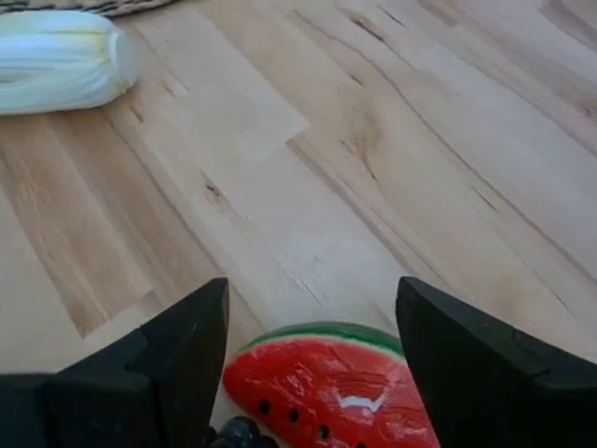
The watermelon slice seen at x=335, y=386 on the left side of the tool? Return a boolean.
Answer: False
Please report the distance between the lens and the watermelon slice seen at x=335, y=386. [metres] Digits only.
Answer: 0.166
How far above or below the gripper's pointing line does the watermelon slice seen at x=335, y=386 sit in the in-hand camera in metres?
Answer: down 0.065
